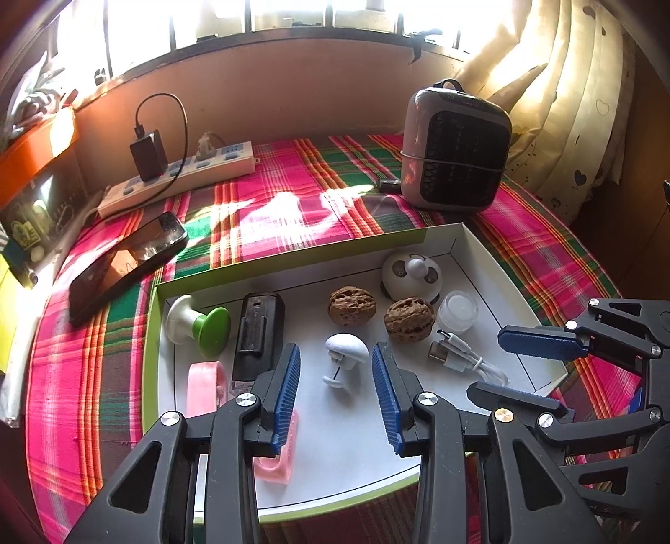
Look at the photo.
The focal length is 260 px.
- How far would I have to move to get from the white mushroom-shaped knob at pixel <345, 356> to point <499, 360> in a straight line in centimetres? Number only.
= 11.3
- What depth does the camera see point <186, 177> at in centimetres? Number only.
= 27.8
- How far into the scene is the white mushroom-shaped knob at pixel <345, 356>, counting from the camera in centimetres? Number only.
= 13.7
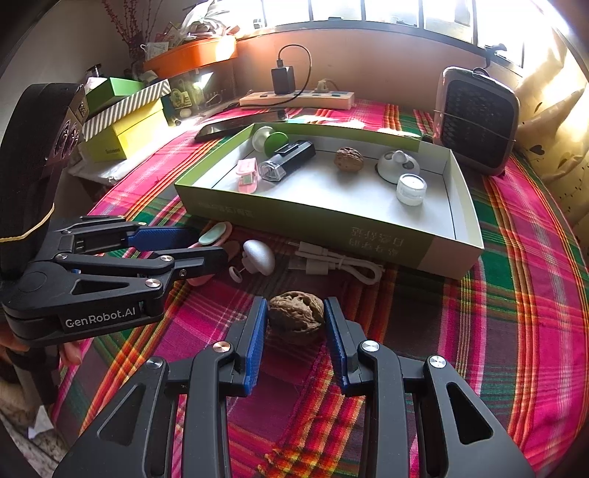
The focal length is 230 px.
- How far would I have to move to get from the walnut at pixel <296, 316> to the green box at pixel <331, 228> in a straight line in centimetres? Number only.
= 6.1
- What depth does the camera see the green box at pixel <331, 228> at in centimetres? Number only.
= 13.9
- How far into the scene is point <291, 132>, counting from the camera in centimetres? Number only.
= 24.6
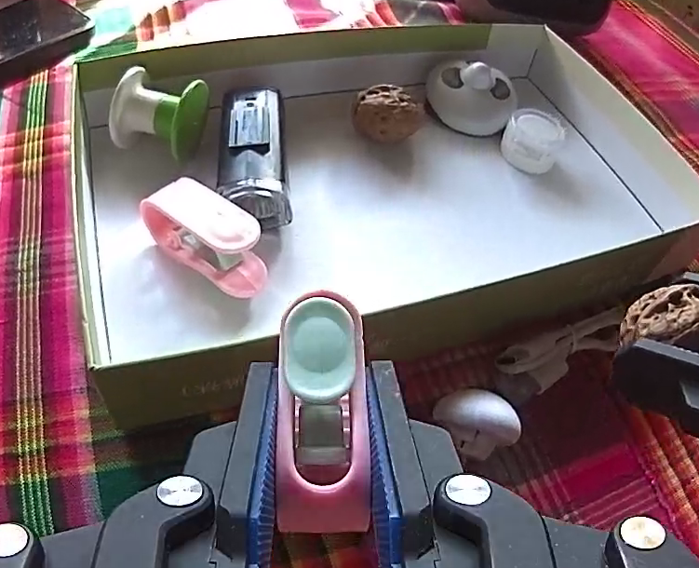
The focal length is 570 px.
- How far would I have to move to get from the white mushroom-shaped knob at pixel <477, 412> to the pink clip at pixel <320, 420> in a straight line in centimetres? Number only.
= 5.8
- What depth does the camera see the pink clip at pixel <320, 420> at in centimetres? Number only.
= 10.8
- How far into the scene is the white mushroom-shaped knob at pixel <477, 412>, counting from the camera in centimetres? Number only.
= 14.9
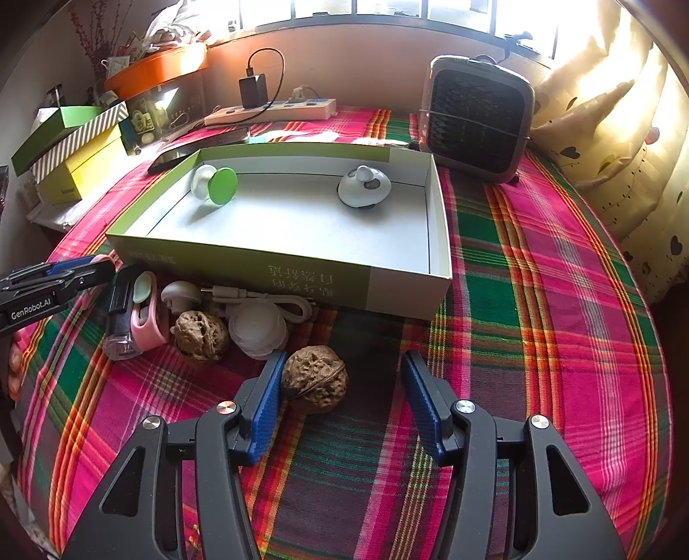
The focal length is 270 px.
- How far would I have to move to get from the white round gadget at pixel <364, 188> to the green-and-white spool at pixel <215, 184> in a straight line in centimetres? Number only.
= 12.3
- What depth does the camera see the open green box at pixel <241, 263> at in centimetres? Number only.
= 13.1
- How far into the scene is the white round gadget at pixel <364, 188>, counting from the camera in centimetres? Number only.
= 19.1
